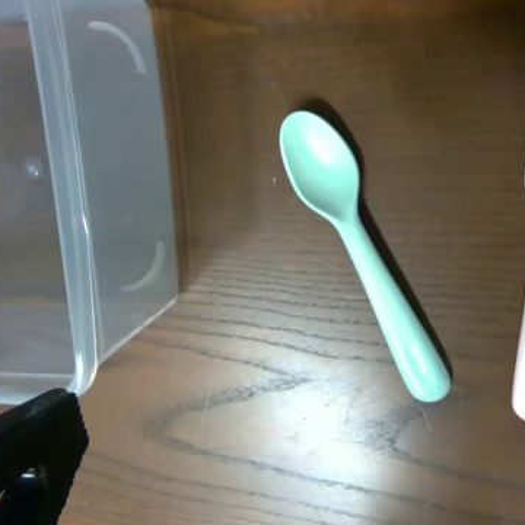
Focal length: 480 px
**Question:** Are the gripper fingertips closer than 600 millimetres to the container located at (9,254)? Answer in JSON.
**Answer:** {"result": true}

